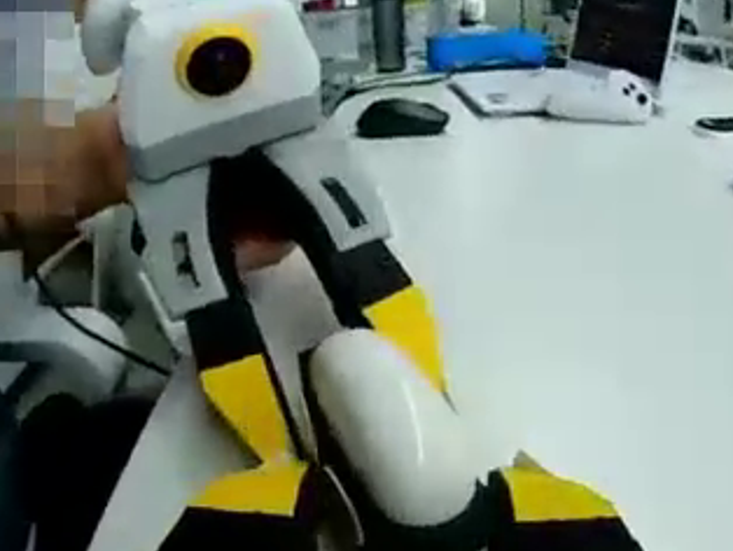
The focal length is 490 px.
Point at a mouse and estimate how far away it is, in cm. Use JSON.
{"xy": [395, 117], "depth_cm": 50.5}
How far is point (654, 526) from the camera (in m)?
0.11
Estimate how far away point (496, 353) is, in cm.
19.0
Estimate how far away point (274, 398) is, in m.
0.13
